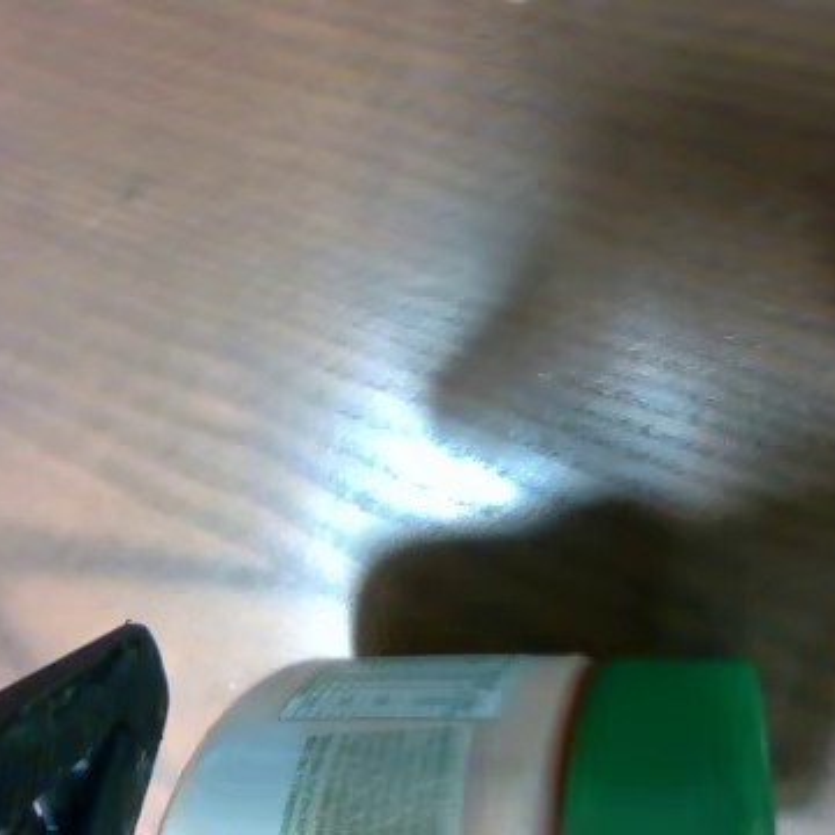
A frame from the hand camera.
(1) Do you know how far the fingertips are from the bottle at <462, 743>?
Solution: 14 mm
